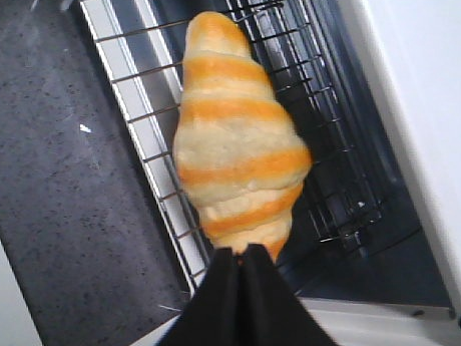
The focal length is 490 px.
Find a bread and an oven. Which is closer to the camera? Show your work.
Bread: at (244, 161), depth: about 25.0 cm
Oven: at (406, 40), depth: about 21.3 cm
Compare the depths: 21.3 < 25.0
Closer: oven
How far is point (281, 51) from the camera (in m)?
0.393
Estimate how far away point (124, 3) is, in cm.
30.6
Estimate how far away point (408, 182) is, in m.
0.210
